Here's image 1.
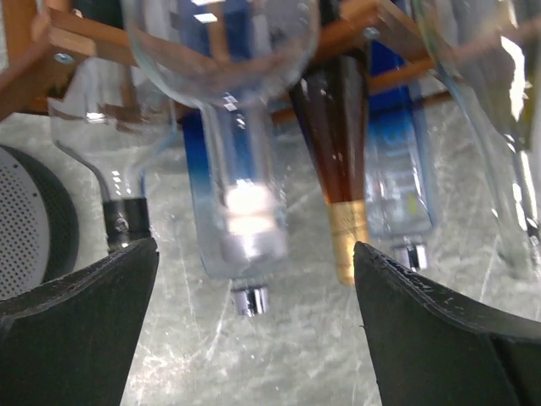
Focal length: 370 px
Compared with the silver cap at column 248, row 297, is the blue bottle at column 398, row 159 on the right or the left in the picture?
Right
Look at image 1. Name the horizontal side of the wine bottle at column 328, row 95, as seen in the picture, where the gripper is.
Left
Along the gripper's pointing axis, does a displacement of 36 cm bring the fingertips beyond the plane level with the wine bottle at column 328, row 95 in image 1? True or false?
True
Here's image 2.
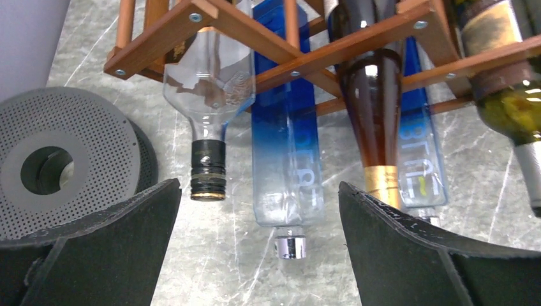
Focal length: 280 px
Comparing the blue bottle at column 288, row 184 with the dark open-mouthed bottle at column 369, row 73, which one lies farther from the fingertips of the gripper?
The dark open-mouthed bottle
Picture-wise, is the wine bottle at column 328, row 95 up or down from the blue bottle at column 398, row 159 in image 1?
Up
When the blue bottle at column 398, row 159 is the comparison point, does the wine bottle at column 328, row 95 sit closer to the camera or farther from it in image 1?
Closer
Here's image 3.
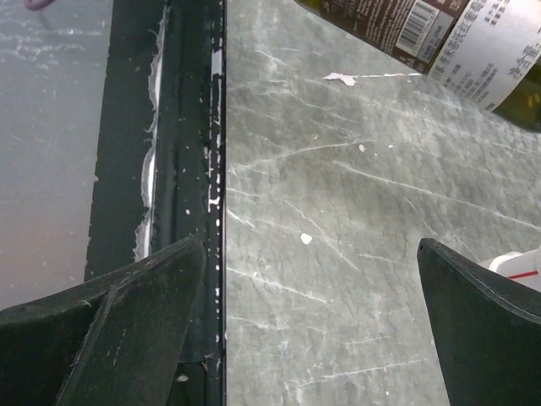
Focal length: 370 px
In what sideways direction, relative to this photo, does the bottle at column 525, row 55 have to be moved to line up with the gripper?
Left
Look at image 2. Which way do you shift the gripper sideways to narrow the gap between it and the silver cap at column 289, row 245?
Right
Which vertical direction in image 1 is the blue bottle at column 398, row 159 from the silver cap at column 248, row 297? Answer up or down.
Up
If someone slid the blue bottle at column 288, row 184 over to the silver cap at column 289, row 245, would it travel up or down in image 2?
Down
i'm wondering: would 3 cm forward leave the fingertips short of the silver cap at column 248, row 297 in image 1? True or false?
True
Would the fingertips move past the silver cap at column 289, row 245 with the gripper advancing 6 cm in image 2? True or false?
True
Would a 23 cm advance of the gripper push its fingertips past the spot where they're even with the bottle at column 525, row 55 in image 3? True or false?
True
